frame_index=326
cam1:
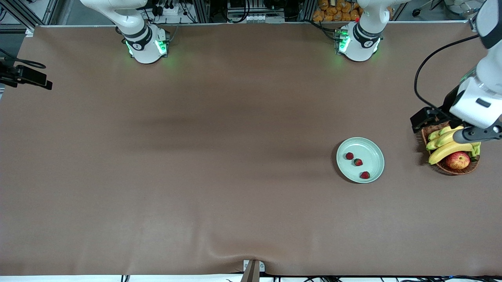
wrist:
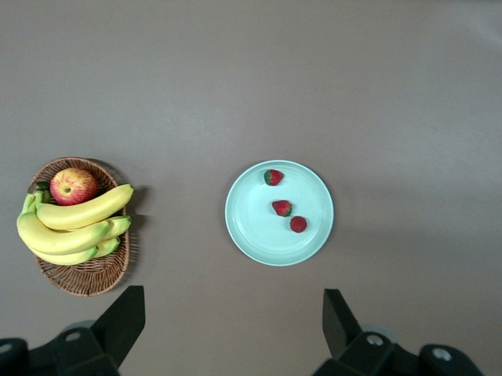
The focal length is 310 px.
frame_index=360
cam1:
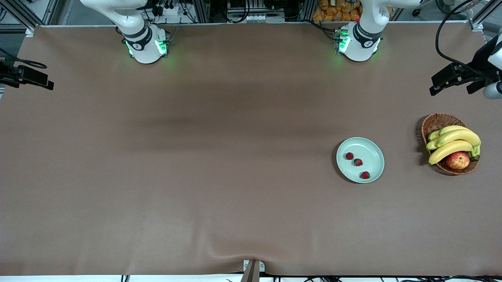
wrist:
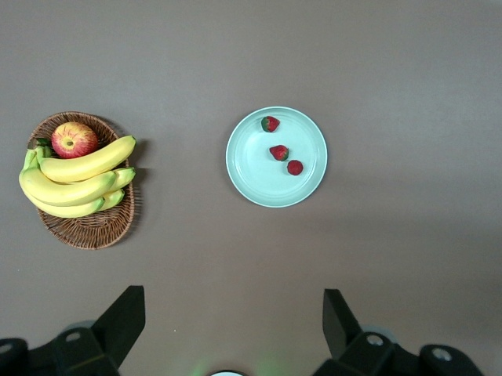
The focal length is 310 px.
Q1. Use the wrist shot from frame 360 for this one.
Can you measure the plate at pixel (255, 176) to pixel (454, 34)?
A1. About 0.470 metres.

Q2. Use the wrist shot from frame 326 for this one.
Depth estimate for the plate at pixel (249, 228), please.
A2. About 0.589 metres.

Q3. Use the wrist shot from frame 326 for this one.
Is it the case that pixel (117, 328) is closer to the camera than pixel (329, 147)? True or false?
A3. True.

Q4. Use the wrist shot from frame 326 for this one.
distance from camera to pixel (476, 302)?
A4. About 0.571 metres.

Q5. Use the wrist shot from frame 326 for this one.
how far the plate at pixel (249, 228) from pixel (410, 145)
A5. About 0.334 metres.

